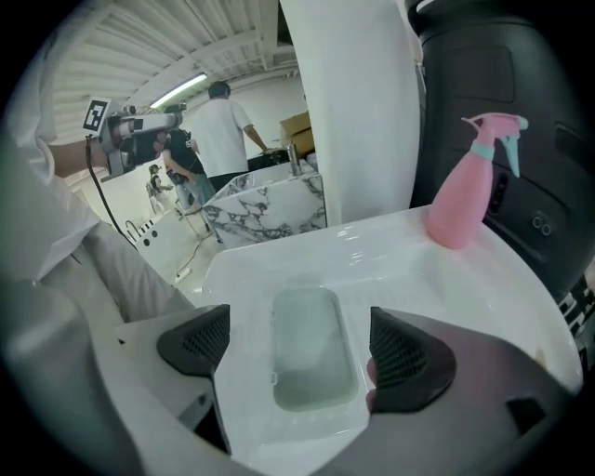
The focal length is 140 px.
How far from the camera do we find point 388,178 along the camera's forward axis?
0.319 m

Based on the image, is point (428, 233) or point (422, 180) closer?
point (428, 233)

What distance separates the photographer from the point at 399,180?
0.327 metres

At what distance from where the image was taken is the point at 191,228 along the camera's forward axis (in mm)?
2054

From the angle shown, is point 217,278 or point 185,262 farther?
point 185,262

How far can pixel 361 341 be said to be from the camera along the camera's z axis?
0.421 feet

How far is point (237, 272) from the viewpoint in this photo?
8.06 inches

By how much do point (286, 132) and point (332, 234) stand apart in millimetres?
1608

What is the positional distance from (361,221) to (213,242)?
1951 mm

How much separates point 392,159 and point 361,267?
0.305 m

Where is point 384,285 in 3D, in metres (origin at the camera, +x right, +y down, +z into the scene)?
(0.114, 0.062, 0.166)

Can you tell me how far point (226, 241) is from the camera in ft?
1.869

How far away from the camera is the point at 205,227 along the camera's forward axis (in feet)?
6.310

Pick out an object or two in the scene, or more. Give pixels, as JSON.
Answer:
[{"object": "pale green translucent box", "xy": [311, 349]}, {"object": "pink spray bottle", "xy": [462, 198]}]

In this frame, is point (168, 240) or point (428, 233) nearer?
point (428, 233)

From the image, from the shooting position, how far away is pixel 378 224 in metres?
0.214

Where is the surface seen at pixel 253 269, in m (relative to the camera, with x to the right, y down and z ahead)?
(-0.070, 0.045, 0.207)

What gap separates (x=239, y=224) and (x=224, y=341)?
0.515m
